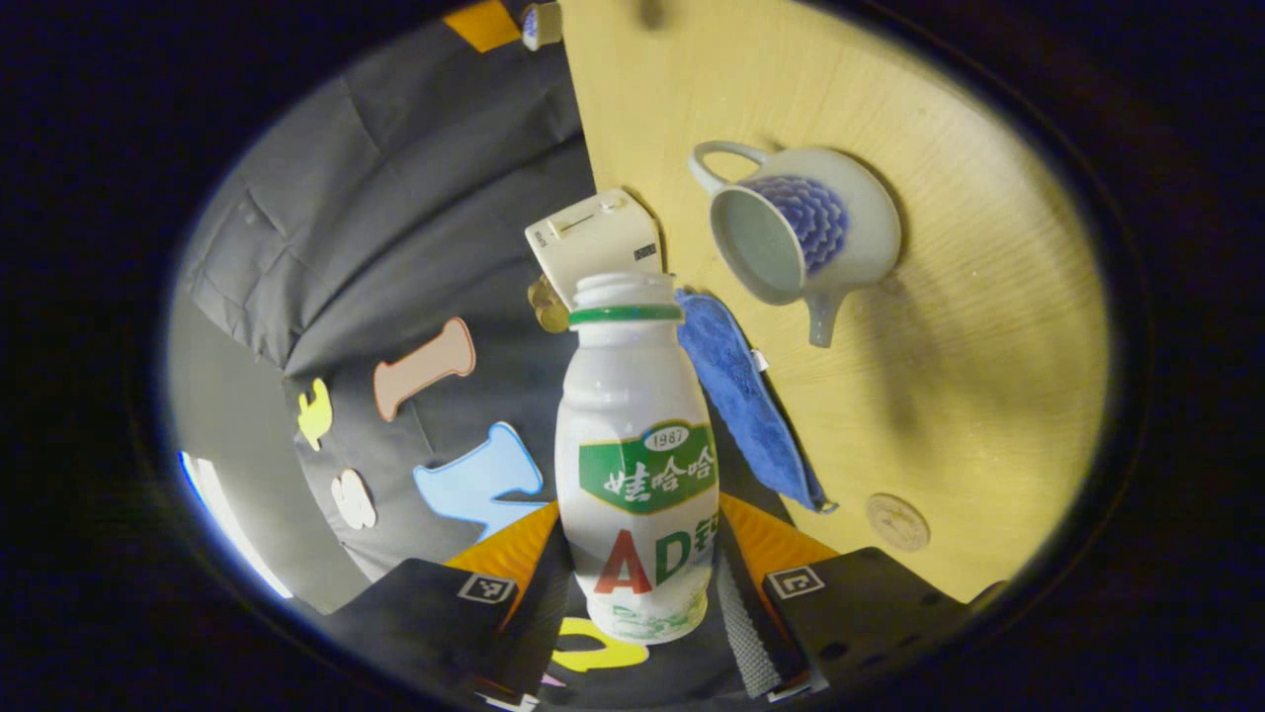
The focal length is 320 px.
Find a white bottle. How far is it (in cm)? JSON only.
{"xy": [634, 458], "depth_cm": 8.3}
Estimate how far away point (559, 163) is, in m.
0.46
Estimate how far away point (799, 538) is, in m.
0.08
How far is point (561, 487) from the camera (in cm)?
9.5
